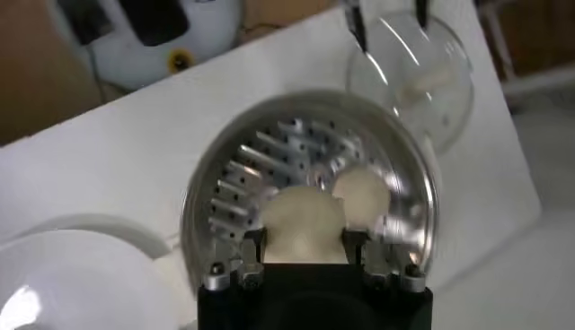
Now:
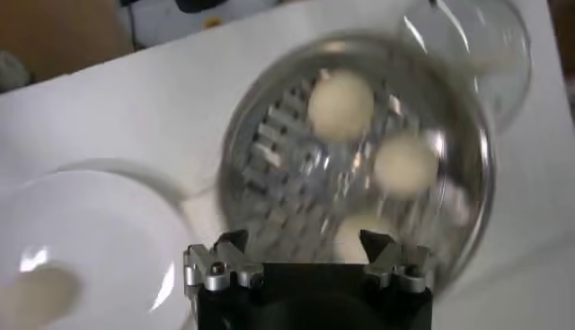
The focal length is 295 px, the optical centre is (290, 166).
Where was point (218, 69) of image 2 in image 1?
[179, 116]
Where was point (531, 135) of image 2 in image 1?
[481, 144]
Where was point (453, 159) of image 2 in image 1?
[403, 186]
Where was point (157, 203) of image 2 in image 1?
[132, 253]
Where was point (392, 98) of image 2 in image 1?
[341, 137]
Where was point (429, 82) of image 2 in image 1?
[371, 123]
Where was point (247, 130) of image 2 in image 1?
[208, 184]
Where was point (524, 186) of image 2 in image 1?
[480, 190]
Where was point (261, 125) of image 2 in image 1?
[221, 179]
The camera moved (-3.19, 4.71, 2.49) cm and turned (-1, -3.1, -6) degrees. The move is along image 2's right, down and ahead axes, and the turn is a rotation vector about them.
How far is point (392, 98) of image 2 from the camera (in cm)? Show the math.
Match in image 1: (341, 137)
Lens distortion: small
Corrected for the turn = (341, 137) rotated by (1, 3.1, 6) degrees = (361, 138)
Disparity in y = 138 - 98 = 40 px
Pixels from centre = 138 - 166 = -28 px
Depth = (focal length × move down - pixels from centre × move ahead) / disparity = (295 × 4.71 - (-28) × 2.49) / 40 = (1389.45 - (-69.72)) / 40 = 1459.17 / 40 = 36.5 cm
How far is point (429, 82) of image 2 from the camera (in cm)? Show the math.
Match in image 1: (371, 123)
Lens distortion: small
Corrected for the turn = (371, 123) rotated by (1, 3.1, 6) degrees = (393, 127)
Disparity in y = 127 - 82 = 45 px
Pixels from centre = 127 - 166 = -39 px
Depth = (focal length × move down - pixels from centre × move ahead) / disparity = (295 × 4.71 - (-39) × 2.49) / 45 = (1389.45 - (-97.11)) / 45 = 1486.56 / 45 = 33.0 cm
